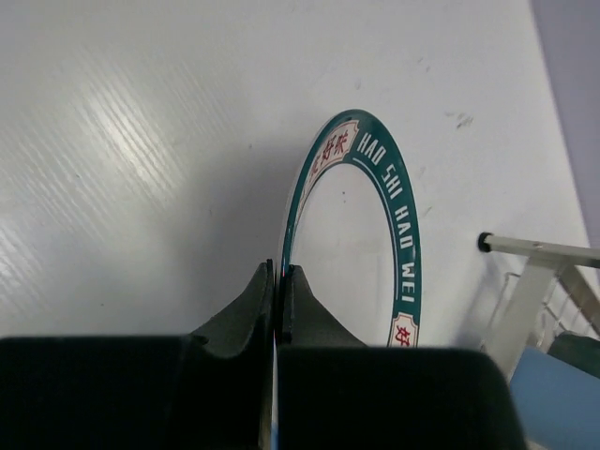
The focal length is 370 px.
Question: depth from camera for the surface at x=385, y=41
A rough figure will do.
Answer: 32 cm from the camera.

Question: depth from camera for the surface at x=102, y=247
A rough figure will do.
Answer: 22 cm from the camera.

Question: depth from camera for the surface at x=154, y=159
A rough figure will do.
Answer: 23 cm from the camera.

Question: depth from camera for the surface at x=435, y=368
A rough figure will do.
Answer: 3 cm from the camera.

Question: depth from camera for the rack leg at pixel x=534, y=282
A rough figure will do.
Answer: 36 cm from the camera.

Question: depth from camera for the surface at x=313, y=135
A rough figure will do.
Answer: 29 cm from the camera.

